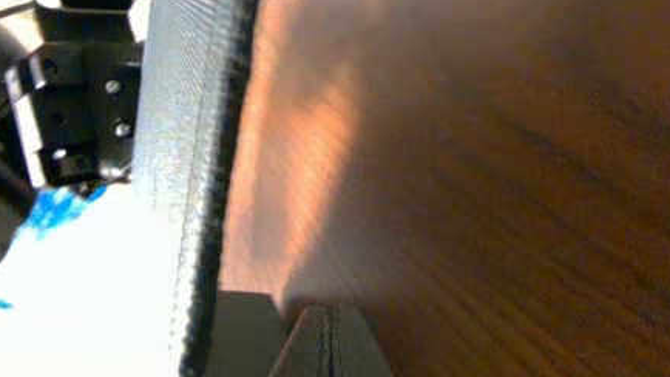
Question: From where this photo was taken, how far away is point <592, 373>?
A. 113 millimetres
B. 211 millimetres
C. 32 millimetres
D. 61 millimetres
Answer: A. 113 millimetres

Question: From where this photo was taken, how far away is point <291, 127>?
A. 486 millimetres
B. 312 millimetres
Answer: B. 312 millimetres

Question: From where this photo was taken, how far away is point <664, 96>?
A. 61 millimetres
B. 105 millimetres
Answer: B. 105 millimetres

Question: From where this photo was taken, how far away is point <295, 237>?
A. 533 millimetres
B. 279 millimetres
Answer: B. 279 millimetres

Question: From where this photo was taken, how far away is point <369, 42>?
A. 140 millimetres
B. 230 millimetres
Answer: B. 230 millimetres

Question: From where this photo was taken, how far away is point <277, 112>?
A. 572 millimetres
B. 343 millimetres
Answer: B. 343 millimetres

